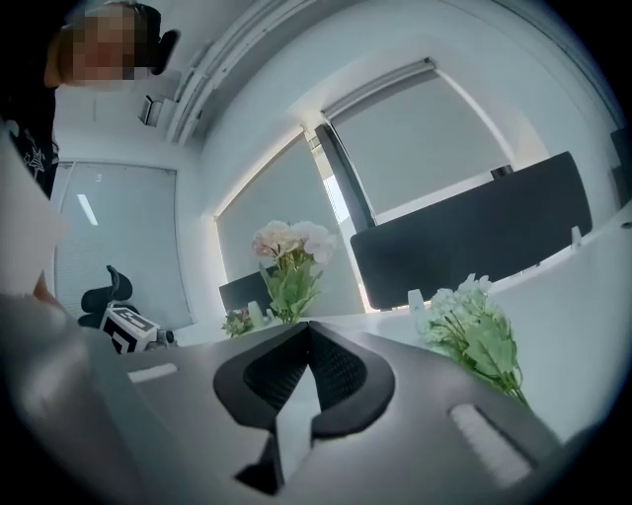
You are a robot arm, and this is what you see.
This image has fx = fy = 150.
estimated depth of point column 200, row 309: 1.090 m
estimated depth of point column 386, row 224: 0.366 m
estimated depth of point column 341, row 309: 0.675 m
